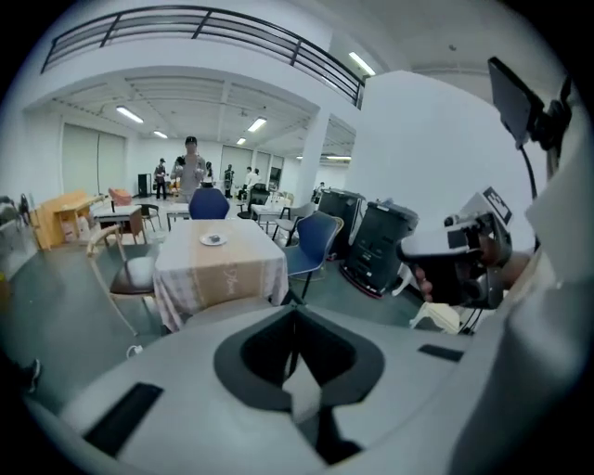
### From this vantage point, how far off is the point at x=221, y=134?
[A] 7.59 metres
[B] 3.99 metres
[B] 3.99 metres

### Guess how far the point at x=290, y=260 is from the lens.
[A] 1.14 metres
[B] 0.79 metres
[A] 1.14 metres

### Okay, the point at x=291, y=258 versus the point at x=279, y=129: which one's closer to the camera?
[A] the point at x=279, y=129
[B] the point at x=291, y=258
[B] the point at x=291, y=258

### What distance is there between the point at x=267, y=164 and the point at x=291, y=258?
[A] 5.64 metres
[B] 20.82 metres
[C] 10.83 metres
[A] 5.64 metres

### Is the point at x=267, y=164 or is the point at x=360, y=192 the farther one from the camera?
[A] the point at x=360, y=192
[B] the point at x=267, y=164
[B] the point at x=267, y=164

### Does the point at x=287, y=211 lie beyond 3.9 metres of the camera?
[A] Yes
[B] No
[B] No

